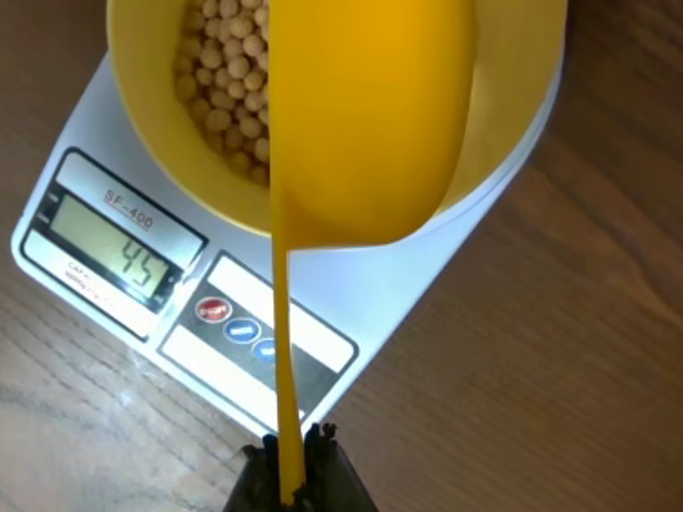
Q: How far off is the small round pale yellow-green bowl located at x=149, y=129 from whoever took this picture?
A: 16.3 cm
Q: Let me check the distance from the surface at x=508, y=172 to the small round pale yellow-green bowl located at x=149, y=129.
A: 12.6 cm
Q: depth of the surface at x=506, y=223
A: 24.5 cm
Q: camera to the surface at x=575, y=503 distance pls
A: 26.2 cm
Q: Depth reading at the surface at x=508, y=172?
A: 21.9 cm
Q: Give me the depth of the surface at x=200, y=333.
A: 23.7 cm
Q: How far away from the viewer does the surface at x=649, y=308 sit?
A: 24.9 cm
Q: Distance of the surface at x=430, y=507 from the lens?
A: 26.5 cm
